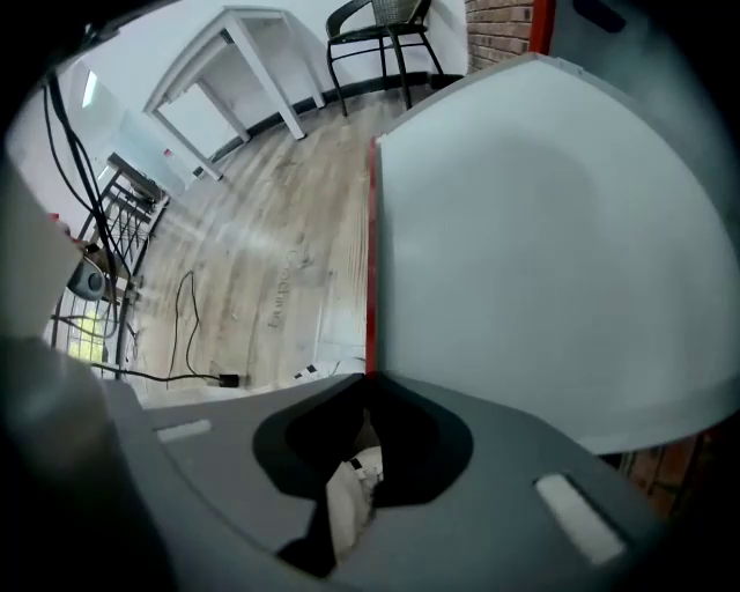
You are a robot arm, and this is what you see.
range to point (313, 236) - 43.5 cm
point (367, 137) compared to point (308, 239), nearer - point (308, 239)
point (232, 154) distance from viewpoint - 104.3 cm
